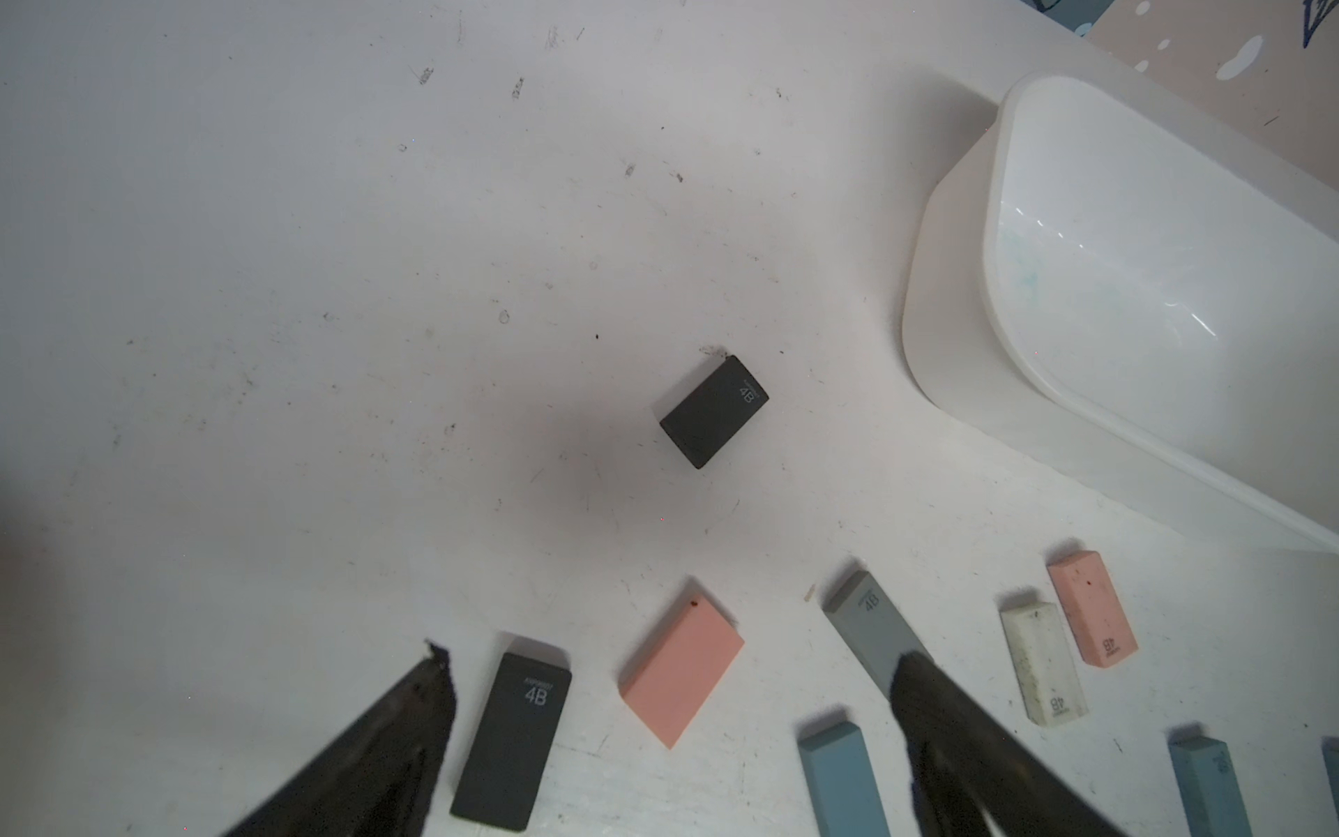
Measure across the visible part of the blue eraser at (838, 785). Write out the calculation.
Actual size ≈ 2.6 cm
Endpoints: (810, 793), (873, 777)
Apparent size = √((873 − 810)² + (793 − 777)²) = 65 px
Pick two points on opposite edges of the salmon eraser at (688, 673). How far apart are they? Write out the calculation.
Actual size ≈ 2.7 cm
Endpoints: (652, 648), (712, 690)
Apparent size = √((712 − 652)² + (690 − 648)²) = 73 px
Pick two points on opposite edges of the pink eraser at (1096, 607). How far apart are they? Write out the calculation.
Actual size ≈ 2.7 cm
Endpoints: (1067, 620), (1118, 599)
Apparent size = √((1118 − 1067)² + (620 − 599)²) = 55 px
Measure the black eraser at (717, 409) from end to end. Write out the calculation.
Actual size ≈ 4.5 cm
Endpoints: (678, 446), (753, 375)
Apparent size = √((753 − 678)² + (446 − 375)²) = 103 px
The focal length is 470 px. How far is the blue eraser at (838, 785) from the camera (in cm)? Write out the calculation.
Depth = focal length × actual size / apparent size = 470 × 2.6 / 65 = 18.8 cm
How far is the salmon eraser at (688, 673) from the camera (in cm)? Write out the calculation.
Depth = focal length × actual size / apparent size = 470 × 2.7 / 73 = 17.4 cm
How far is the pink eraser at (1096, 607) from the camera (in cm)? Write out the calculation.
Depth = focal length × actual size / apparent size = 470 × 2.7 / 55 = 23.1 cm
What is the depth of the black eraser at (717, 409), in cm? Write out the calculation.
Depth = focal length × actual size / apparent size = 470 × 4.5 / 103 = 20.5 cm
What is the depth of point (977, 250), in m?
0.184
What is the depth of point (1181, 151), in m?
0.227
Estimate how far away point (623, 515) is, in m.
0.190
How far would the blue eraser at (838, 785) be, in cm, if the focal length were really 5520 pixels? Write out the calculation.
Depth = focal length × actual size / apparent size = 5520 × 2.6 / 65 = 220.8 cm
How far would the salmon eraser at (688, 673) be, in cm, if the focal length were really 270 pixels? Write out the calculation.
Depth = focal length × actual size / apparent size = 270 × 2.7 / 73 = 10.0 cm
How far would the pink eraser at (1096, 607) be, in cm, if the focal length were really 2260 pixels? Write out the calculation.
Depth = focal length × actual size / apparent size = 2260 × 2.7 / 55 = 110.9 cm
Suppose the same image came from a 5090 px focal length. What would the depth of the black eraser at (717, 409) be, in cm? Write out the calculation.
Depth = focal length × actual size / apparent size = 5090 × 4.5 / 103 = 222.4 cm
